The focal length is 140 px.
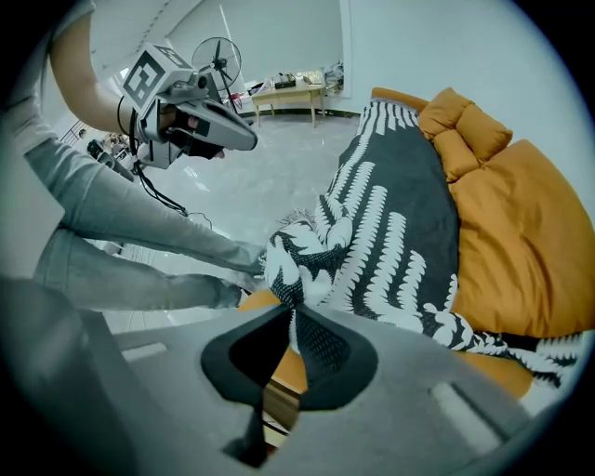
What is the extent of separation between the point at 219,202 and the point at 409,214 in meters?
1.164

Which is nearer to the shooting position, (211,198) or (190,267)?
(190,267)

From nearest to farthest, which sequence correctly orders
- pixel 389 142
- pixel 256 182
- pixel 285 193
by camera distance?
1. pixel 389 142
2. pixel 285 193
3. pixel 256 182

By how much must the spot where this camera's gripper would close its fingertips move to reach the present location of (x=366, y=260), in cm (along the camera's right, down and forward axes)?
(15.6, -0.2, 16.3)

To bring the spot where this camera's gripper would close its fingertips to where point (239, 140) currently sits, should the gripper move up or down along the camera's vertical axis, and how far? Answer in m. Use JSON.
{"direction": "up", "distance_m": 0.174}

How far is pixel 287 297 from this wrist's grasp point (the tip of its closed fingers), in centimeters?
0.4

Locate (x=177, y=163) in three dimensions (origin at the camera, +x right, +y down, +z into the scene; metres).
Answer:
(-1.736, -1.079, 1.566)

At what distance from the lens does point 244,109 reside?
6.022 feet

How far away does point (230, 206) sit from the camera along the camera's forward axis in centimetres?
97.6

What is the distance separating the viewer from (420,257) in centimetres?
25.1

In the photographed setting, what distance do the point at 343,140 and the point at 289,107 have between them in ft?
3.720

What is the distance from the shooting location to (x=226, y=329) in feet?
0.214

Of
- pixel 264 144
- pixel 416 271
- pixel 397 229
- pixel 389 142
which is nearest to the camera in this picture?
pixel 416 271

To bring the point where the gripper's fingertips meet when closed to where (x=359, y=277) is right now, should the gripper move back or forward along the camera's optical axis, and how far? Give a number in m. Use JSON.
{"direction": "forward", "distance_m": 0.151}

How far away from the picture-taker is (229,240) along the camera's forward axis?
22.82 inches

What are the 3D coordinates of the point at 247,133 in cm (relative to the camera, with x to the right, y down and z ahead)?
(-6.0, -13.1, 15.1)

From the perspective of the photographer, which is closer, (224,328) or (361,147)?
(224,328)

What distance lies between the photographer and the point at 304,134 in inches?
52.77

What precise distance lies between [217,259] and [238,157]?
1.213 metres

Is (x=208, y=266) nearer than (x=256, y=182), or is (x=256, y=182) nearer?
(x=208, y=266)

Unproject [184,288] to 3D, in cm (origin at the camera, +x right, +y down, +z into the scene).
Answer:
(-40.4, 19.2, 41.9)

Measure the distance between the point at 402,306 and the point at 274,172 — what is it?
114.8 cm

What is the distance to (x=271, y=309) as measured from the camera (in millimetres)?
98

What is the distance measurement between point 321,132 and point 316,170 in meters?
0.711

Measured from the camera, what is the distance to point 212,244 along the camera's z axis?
498 millimetres

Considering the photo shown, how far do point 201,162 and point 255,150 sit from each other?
28.27 inches

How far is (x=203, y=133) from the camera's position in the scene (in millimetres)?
127
